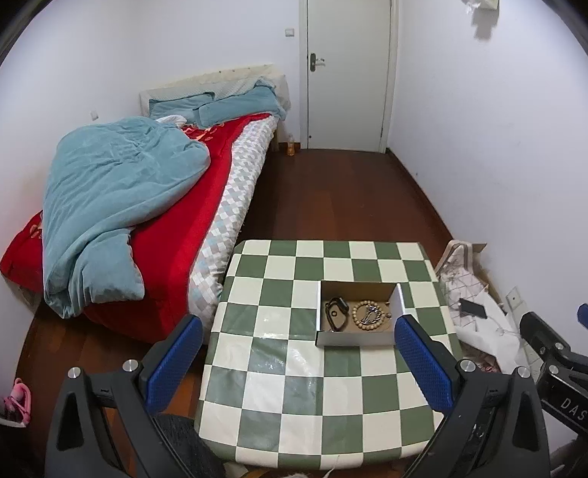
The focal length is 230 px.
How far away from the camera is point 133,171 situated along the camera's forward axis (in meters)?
0.73

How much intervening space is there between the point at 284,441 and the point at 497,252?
1.16 m

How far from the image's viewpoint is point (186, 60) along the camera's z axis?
166.8 centimetres

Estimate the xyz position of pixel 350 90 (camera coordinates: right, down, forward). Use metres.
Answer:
(0.548, -1.476, 1.920)

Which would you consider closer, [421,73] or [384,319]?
[384,319]

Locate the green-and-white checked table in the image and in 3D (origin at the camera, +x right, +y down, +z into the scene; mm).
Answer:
(280, 378), at (-26, 270, 397)

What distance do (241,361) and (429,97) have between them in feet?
6.30

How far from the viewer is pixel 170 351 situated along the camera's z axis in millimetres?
78

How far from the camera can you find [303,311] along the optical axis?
51.2cm

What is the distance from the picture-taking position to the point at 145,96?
1.83 meters

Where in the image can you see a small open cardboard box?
(356,338)

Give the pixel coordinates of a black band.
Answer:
(336, 311)

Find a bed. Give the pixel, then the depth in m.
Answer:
(151, 203), 0.658 m

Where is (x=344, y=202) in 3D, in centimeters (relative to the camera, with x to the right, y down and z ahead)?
(36.2, -26.1, 163.2)

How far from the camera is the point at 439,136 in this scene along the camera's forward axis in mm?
1270

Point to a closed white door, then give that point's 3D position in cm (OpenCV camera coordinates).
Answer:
(347, 69), at (50.4, -163.4, 177.6)

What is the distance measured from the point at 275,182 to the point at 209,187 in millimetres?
1055

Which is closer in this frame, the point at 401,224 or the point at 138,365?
the point at 138,365

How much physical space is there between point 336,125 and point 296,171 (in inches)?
29.49

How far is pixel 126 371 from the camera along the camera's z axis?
6.0 cm

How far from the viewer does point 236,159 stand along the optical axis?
3.520 ft

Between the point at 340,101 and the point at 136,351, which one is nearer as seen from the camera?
the point at 136,351
